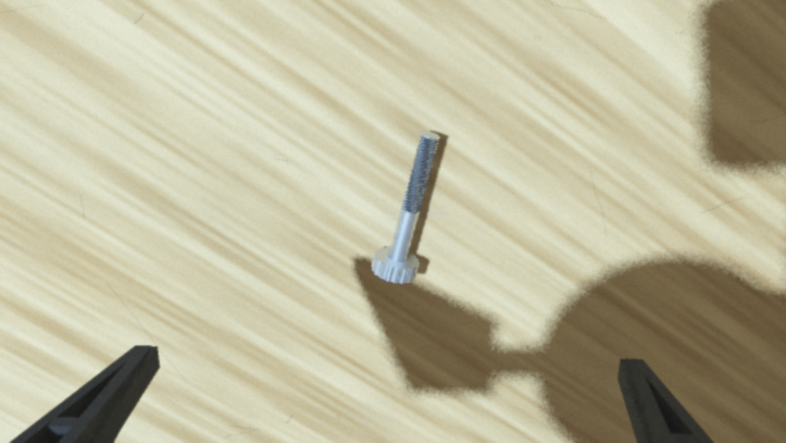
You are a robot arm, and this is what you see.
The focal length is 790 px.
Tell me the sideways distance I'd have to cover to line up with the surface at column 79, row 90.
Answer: left: 8.2 centimetres
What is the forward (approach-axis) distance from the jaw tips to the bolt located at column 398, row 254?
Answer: around 6.9 centimetres
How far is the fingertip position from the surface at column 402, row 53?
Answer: around 8.6 centimetres
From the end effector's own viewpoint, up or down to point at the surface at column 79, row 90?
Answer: up
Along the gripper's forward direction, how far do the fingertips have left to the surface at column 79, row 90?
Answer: around 7.6 centimetres
